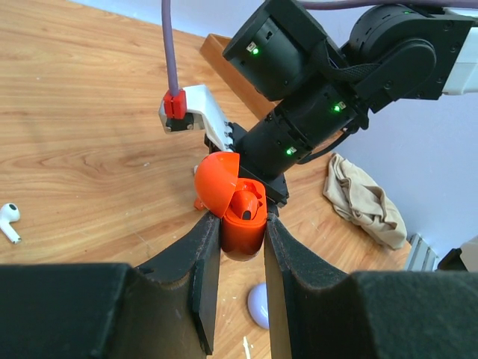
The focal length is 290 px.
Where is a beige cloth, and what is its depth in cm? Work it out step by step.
Pixel: (357, 198)
Opposite edges: (327, 176), (406, 231)
Apparent span = sqrt((406 - 327)**2 + (231 - 176)**2) = 96 px
Real span ~ 18.2 cm
Distance from the camera = focal length * real span / apparent span = 290 * 18.2 / 96 = 55.0 cm
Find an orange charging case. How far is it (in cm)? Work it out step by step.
Pixel: (234, 198)
Opposite edges: (212, 153), (259, 251)
Apparent span = sqrt((259 - 212)**2 + (251 - 153)**2) = 109 px
Real span ~ 5.0 cm
Distance from the camera = focal length * real span / apparent span = 290 * 5.0 / 109 = 13.3 cm
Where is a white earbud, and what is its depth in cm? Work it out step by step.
Pixel: (9, 212)
Opposite edges: (9, 203), (10, 241)
Apparent span = sqrt((10 - 9)**2 + (241 - 203)**2) = 38 px
Real span ~ 3.0 cm
Distance from the camera = focal length * real span / apparent span = 290 * 3.0 / 38 = 22.9 cm
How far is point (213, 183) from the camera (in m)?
0.125
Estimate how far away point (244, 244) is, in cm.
13.1
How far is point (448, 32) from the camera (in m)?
0.197
